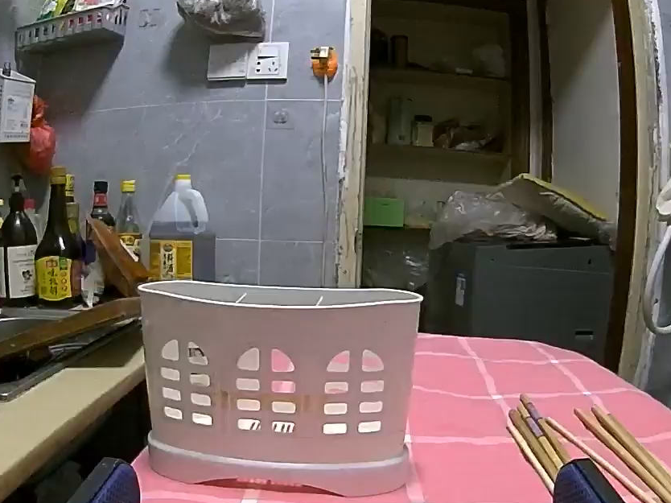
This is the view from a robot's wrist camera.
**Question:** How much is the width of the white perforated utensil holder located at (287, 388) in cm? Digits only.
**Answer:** 17.6

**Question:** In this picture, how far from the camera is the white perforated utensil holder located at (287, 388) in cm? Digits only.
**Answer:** 29.9

